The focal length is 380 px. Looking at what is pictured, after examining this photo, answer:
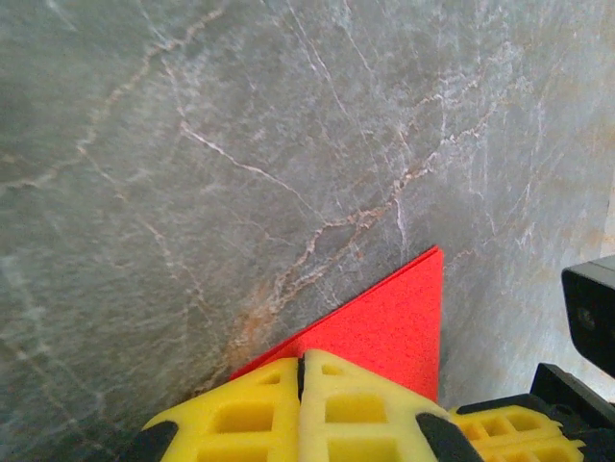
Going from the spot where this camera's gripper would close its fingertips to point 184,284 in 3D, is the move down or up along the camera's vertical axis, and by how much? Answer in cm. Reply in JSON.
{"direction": "up", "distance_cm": 2.5}

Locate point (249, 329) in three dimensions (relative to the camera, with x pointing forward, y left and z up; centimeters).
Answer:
(8.2, 1.2, -2.1)

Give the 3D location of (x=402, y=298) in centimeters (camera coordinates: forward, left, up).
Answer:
(12.6, -3.3, -2.2)

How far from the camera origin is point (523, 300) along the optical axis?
0.244 metres

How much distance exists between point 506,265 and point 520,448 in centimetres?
9.7

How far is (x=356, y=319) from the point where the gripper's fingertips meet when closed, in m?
0.023

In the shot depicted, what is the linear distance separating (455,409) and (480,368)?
43 millimetres

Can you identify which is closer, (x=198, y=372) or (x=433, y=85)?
(x=198, y=372)

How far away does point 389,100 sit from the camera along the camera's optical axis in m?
0.106

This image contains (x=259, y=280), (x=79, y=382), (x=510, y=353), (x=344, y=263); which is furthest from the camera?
(x=510, y=353)

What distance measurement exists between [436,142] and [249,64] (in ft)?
0.263

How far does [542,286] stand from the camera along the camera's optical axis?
277mm

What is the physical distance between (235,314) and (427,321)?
0.089 m

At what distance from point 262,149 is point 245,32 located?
22 millimetres

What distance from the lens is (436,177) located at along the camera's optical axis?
13.3cm

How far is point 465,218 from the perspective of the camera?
0.515ft

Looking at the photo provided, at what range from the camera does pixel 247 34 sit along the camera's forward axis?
0.071 metres

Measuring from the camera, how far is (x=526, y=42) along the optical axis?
0.177 m

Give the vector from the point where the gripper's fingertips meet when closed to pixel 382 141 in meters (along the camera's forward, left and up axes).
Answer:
(0.013, -0.021, 0.060)

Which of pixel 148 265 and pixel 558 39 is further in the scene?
pixel 558 39

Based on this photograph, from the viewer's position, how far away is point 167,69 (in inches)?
2.42

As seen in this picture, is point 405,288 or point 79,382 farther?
point 405,288

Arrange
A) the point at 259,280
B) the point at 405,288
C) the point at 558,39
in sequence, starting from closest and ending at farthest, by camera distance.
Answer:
the point at 259,280, the point at 405,288, the point at 558,39

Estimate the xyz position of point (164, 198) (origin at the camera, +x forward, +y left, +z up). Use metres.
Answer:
(0.064, 0.024, 0.006)

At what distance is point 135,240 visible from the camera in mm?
62

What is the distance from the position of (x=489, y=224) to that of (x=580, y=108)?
0.591 feet

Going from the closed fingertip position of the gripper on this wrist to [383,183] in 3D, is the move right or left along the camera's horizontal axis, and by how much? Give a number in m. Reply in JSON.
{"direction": "right", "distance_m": 0.022}
